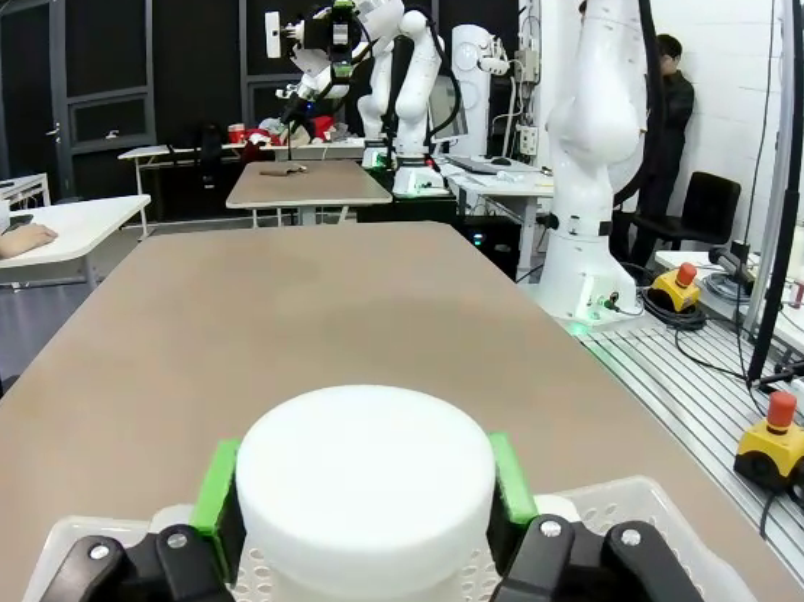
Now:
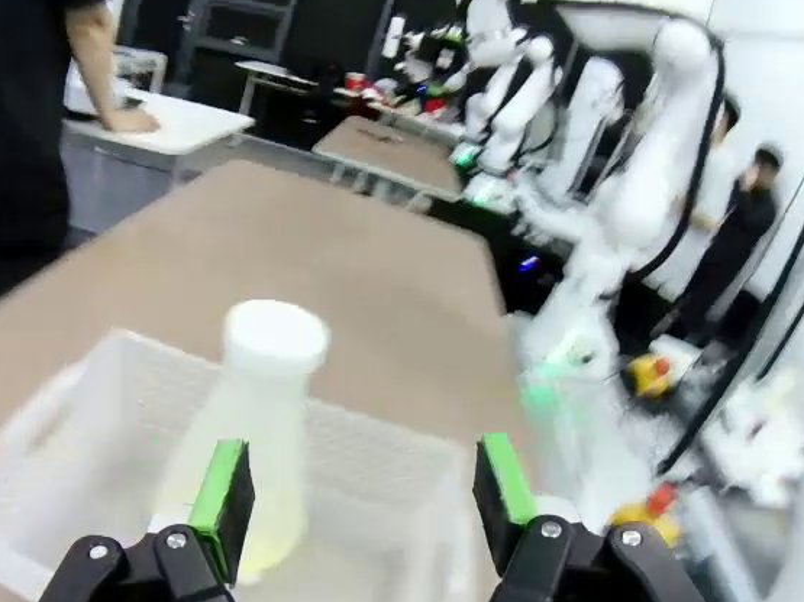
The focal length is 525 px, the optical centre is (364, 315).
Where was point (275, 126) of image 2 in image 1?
[178, 203]
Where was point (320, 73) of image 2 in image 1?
[202, 136]
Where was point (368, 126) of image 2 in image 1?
[269, 166]
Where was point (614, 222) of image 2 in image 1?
[588, 141]
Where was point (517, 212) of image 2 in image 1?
[452, 191]
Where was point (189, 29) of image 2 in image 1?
[59, 140]
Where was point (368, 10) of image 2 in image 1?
[226, 57]
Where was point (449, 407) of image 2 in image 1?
[541, 418]
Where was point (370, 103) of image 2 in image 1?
[260, 147]
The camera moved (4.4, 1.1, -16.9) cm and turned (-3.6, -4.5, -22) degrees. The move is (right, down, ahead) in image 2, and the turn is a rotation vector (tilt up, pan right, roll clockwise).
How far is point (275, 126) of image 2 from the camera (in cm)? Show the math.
In image 1: (178, 203)
Lens distortion: too large to triangulate
Depth ≈ 419.4 cm
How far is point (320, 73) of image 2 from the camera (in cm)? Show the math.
In image 1: (202, 136)
Lens distortion: too large to triangulate
Depth ≈ 361.2 cm
